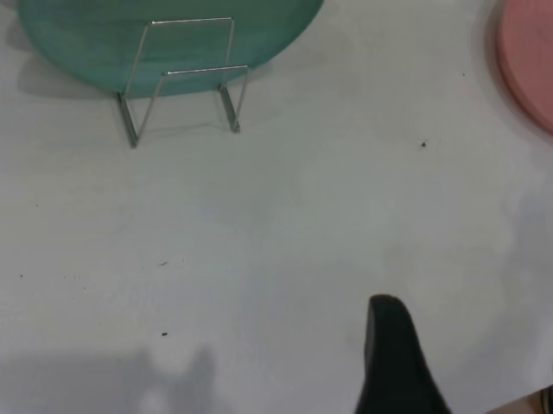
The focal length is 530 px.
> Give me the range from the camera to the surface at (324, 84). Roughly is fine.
Around 48 centimetres
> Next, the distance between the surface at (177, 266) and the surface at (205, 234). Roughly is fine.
Around 3 centimetres
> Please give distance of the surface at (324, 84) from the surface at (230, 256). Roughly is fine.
Around 18 centimetres
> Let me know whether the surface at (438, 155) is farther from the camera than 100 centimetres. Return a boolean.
False
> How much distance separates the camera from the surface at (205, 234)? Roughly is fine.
Around 41 centimetres
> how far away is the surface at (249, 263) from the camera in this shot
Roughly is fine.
Around 42 centimetres
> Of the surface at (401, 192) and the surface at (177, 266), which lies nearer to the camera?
The surface at (177, 266)
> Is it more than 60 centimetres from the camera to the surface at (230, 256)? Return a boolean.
False
